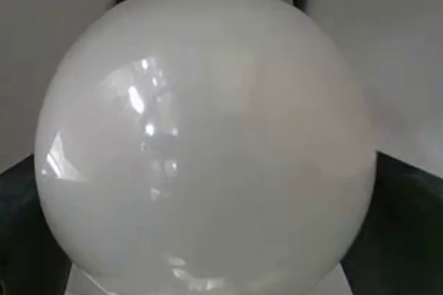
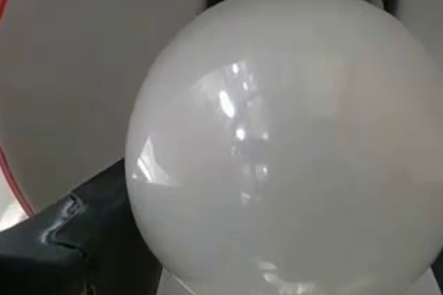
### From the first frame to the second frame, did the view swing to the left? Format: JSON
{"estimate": "yes"}

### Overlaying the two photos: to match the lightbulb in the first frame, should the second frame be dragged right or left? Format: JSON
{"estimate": "left"}

